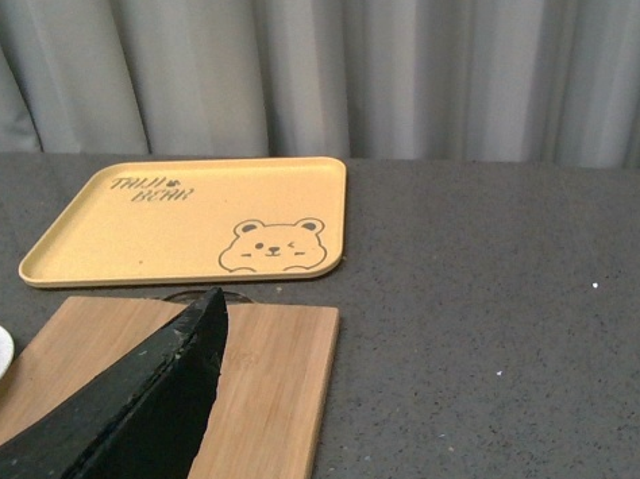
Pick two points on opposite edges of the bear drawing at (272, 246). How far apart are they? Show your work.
True span: about 9.7 cm
Endpoints: (228, 247), (321, 245)
Span in the image = sqrt((321 - 228)^2 + (247 - 245)^2) = 93 px
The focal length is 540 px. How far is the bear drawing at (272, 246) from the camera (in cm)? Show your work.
Distance from the camera = focal length * true span / span in the image = 540 * 9.7 / 93 = 56.3 cm
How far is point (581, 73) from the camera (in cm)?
68.2
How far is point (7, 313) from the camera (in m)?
0.48
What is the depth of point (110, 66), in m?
0.67
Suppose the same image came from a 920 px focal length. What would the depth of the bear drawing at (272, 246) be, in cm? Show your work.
Distance from the camera = focal length * true span / span in the image = 920 * 9.7 / 93 = 96.0 cm
